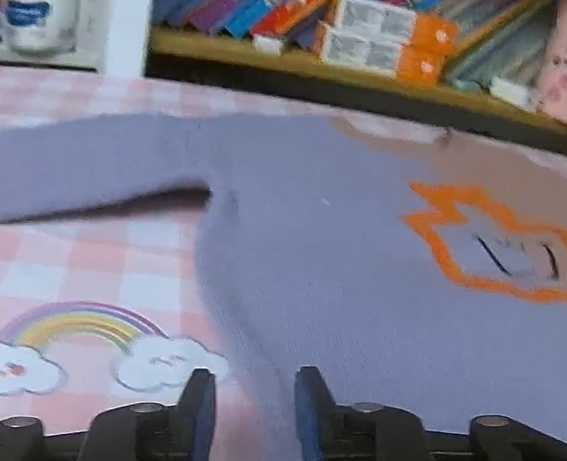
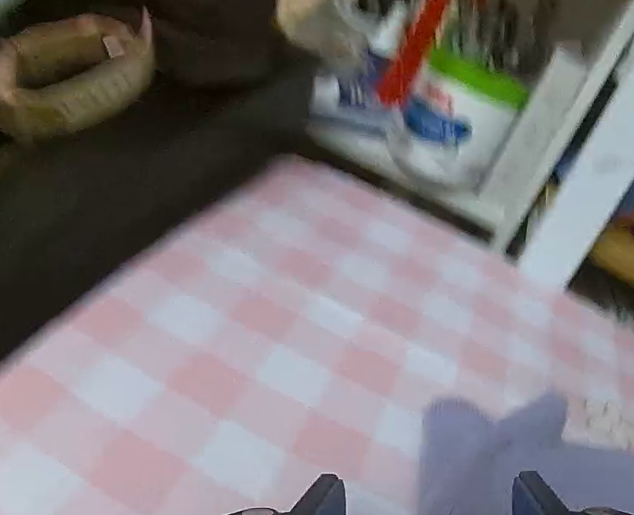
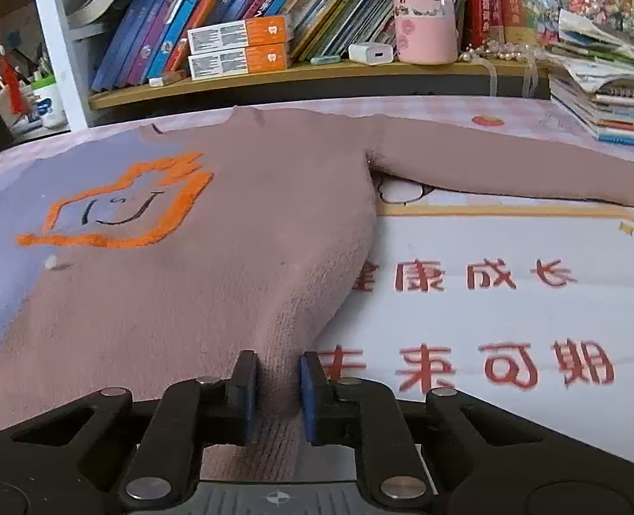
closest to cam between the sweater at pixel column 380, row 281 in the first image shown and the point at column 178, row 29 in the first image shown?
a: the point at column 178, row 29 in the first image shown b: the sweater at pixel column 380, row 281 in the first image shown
b: the sweater at pixel column 380, row 281 in the first image shown
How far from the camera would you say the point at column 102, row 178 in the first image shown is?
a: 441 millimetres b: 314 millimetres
b: 314 millimetres
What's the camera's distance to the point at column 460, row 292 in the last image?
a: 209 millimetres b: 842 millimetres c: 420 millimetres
a: 209 millimetres
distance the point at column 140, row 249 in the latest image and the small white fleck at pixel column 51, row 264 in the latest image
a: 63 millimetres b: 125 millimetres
a: 63 millimetres
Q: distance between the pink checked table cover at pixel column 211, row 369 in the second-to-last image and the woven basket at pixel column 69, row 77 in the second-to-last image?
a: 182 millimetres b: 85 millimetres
a: 182 millimetres
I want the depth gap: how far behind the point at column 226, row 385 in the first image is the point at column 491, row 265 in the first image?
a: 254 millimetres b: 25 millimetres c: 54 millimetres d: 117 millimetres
d: 117 millimetres
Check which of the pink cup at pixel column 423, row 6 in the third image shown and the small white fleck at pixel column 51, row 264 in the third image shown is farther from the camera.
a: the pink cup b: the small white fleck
a: the pink cup
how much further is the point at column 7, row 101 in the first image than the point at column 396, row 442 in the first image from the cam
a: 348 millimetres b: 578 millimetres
a: 348 millimetres
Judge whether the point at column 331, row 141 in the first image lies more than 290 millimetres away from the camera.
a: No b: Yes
b: Yes
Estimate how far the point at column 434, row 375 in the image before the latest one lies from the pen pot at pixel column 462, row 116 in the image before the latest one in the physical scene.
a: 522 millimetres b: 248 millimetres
b: 248 millimetres
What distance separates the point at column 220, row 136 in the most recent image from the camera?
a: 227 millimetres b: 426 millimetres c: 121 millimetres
b: 426 millimetres
